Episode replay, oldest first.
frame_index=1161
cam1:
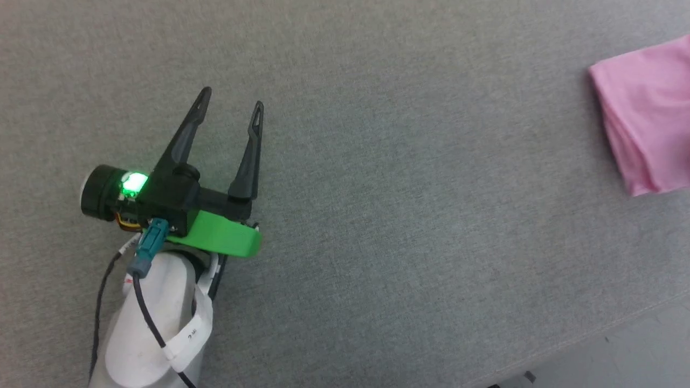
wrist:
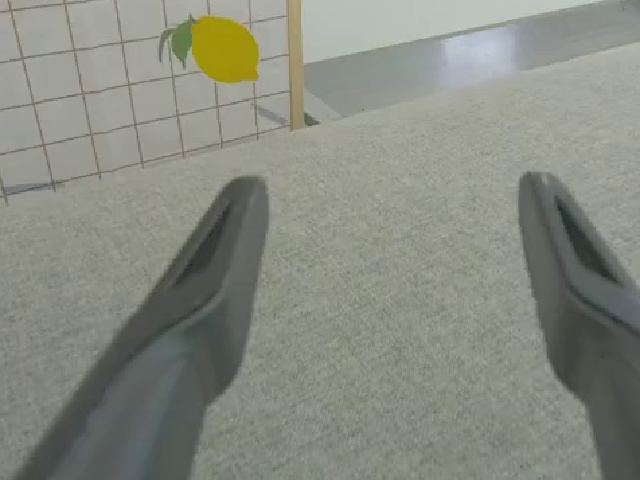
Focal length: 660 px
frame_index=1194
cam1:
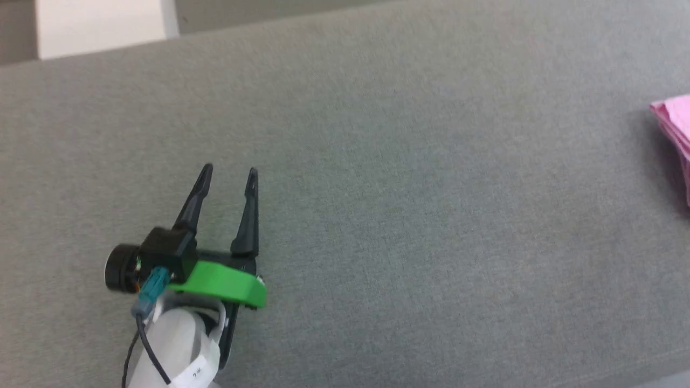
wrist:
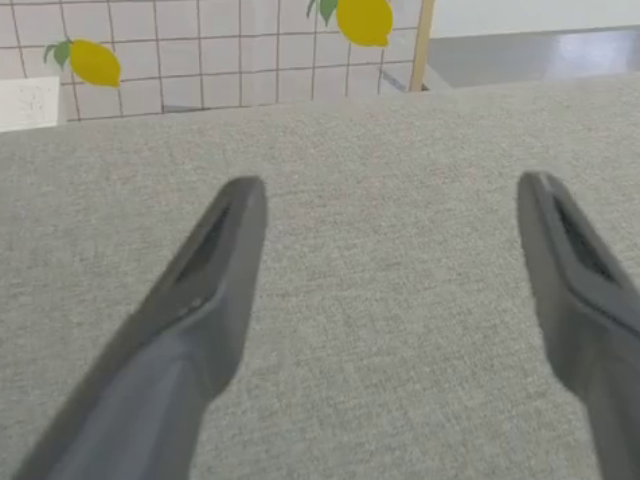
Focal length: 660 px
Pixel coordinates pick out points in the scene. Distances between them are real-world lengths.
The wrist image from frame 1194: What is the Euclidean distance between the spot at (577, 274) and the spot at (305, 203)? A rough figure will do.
approximately 0.18 m
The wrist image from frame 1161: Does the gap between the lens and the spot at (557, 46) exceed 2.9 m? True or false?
false
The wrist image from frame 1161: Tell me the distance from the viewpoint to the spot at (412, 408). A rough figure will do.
approximately 0.16 m
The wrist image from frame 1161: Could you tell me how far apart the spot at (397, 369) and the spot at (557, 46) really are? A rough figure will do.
approximately 1.24 m
